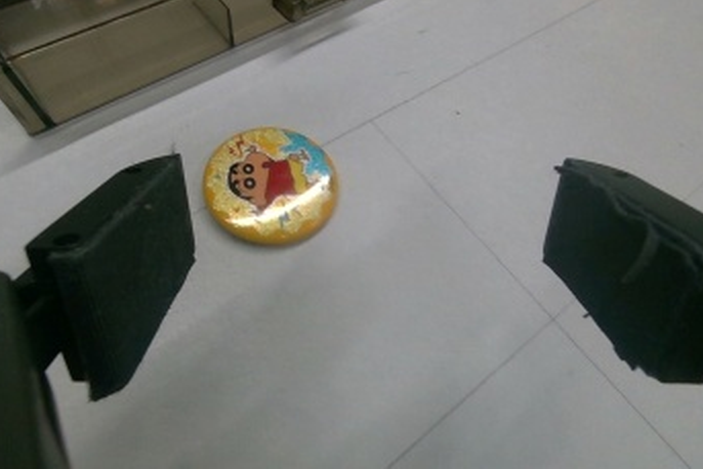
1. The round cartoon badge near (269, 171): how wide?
about 4.3 cm
